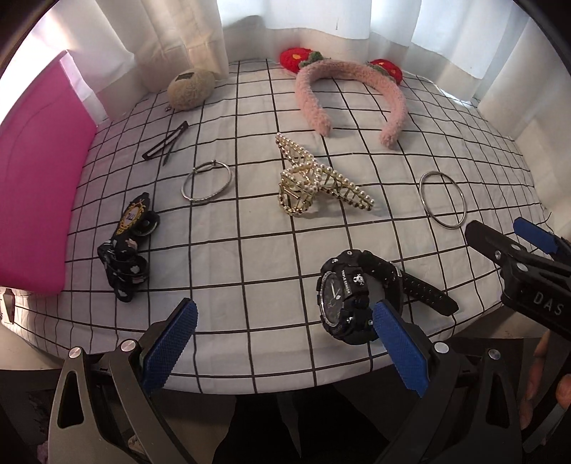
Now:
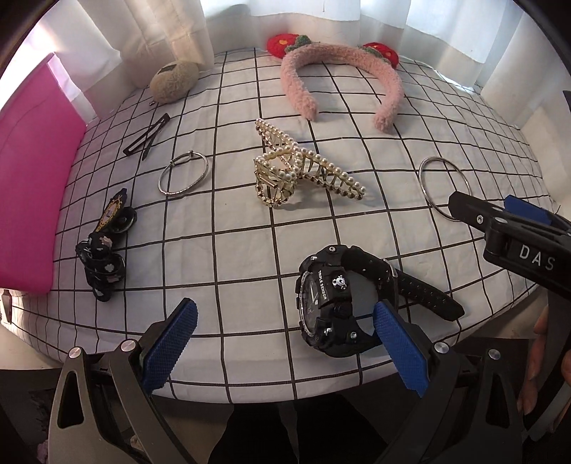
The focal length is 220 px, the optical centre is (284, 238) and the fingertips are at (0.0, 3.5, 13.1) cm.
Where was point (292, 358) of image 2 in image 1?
[312, 349]
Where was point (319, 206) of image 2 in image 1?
[334, 215]
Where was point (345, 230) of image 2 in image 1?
[356, 236]
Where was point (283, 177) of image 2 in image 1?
[307, 190]
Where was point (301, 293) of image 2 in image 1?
[321, 291]
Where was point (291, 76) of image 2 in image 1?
[306, 92]
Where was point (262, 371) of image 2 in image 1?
[285, 361]
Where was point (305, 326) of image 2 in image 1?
[326, 318]
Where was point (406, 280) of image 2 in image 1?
[409, 280]
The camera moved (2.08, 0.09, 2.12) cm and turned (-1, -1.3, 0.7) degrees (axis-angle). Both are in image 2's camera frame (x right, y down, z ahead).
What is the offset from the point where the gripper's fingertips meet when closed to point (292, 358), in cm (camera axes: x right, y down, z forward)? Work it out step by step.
In image 1: (312, 349)
Lens distortion: too large to triangulate
Depth ≈ 13.4 cm
Right of the camera ≈ 0.5 cm
Down from the camera ≈ 8.2 cm
Offset = (right, down, depth) - fingertips = (0.5, 8.2, 13.4) - (0.0, 3.5, 13.1) = (0.5, 4.7, 0.3) cm
Between the fingers? no
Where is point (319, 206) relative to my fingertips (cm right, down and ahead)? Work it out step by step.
In image 1: (334, 215)
Lens distortion: small
With the camera's turn undone = (334, 215) rotated by (1, 1.3, -0.7) degrees = (339, 210)
Shift in x = 339 - 319 = 20 px
Pixels from centre = 339 - 284 = 55 px
Depth = (focal length * move right - pixels from centre * move ahead) / shift = (220 * 2.08 - 55 * 2.12) / 20 = (457.6 - 116.6) / 20 = 341 / 20 = 17.1 cm
Right of the camera = (x - centre x) * depth / focal length = (319 - 284) * 17.1 / 220 = 2.7 cm
Down from the camera = (y - centre y) * depth / focal length = (206 - 238) * 17.1 / 220 = -2.5 cm
Offset = (right, down, depth) - fingertips = (2.7, -2.5, 17.1) - (0.0, 3.5, 13.1) = (2.7, -6.0, 4.0) cm
Between the fingers? no
